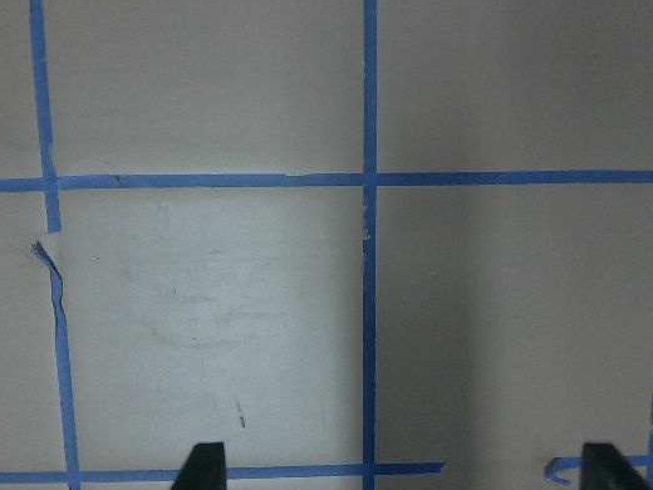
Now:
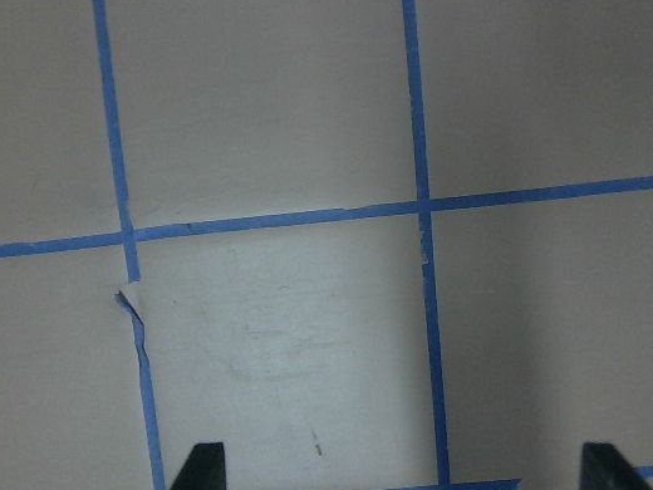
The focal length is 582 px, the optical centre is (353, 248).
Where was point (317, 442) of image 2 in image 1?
[241, 414]
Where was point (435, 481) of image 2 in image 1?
[359, 460]
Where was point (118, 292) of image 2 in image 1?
[36, 242]
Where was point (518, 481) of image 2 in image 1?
[442, 465]
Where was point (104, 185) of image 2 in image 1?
[27, 125]
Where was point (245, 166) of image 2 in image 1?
[184, 119]
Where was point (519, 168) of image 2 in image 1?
[470, 149]
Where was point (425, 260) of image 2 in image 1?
[366, 236]
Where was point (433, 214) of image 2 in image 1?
[379, 189]
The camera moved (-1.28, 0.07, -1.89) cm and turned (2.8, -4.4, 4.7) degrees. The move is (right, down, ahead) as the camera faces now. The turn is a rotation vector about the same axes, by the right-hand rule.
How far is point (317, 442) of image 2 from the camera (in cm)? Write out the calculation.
Same point in image 1: (241, 414)
Lens distortion: small
Corrected for the turn = (241, 414) rotated by (-2.8, 4.4, -4.7) degrees = (300, 450)
Disparity in x = 300 - 317 = -17 px
Pixels from centre = 300 - 353 = -53 px
Depth = (focal length · move right - pixels from centre · move ahead) / disparity = (582 · (-1.28) - (-53) · (-1.89)) / (-17) = (-744.96 - 100.17) / (-17) = -845.13 / (-17) = 49.7 cm
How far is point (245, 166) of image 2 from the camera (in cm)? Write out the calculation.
Same point in image 1: (184, 119)
Lens distortion: small
Corrected for the turn = (184, 119) rotated by (-2.8, 4.4, -4.7) degrees = (224, 163)
Disparity in x = 224 - 245 = -21 px
Pixels from centre = 224 - 353 = -129 px
Depth = (focal length · move right - pixels from centre · move ahead) / disparity = (582 · (-1.28) - (-129) · (-1.89)) / (-21) = (-744.96 - 243.81) / (-21) = -988.77 / (-21) = 47.1 cm
